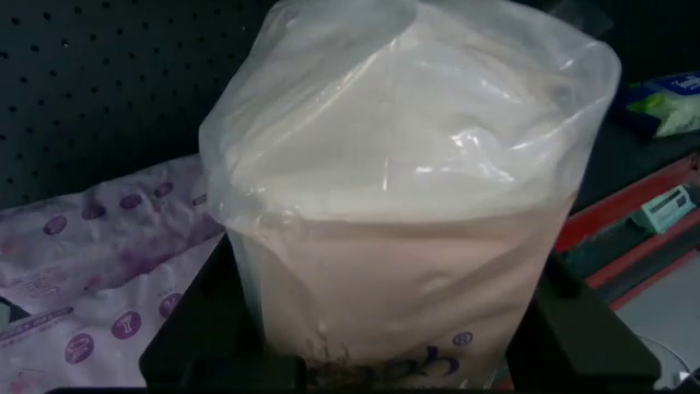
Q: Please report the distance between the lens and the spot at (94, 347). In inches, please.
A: Estimated at 9.5 inches.
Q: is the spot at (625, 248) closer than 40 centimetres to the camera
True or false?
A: False.
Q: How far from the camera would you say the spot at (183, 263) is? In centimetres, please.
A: Looks like 28.8 centimetres.
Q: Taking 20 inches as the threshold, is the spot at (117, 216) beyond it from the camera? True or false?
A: False.
